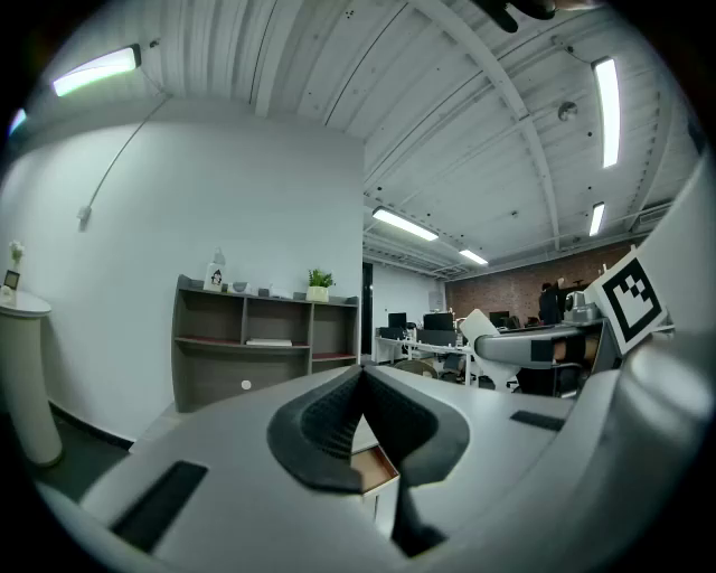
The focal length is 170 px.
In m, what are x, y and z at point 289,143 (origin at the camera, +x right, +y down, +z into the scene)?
(-0.500, -1.039, 0.981)

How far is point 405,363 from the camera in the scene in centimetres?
189.1

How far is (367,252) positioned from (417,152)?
2.560 m

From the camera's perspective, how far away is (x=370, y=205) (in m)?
2.257

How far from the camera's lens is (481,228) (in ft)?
8.977

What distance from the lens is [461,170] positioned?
5.304 feet

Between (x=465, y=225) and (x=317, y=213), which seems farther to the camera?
(x=465, y=225)

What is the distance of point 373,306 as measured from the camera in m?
4.122

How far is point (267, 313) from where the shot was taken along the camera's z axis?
2.518ft

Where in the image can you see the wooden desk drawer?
(375, 470)

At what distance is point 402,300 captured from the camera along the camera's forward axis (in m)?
4.566

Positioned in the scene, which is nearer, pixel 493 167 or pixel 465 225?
pixel 493 167

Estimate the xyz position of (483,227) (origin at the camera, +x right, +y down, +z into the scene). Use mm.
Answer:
(2416, -1090, 2698)

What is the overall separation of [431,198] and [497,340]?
8.548ft

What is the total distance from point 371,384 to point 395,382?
1.9 centimetres

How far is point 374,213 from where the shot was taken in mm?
1922

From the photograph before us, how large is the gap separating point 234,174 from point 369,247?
3199 millimetres

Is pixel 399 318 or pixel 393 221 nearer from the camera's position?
pixel 393 221
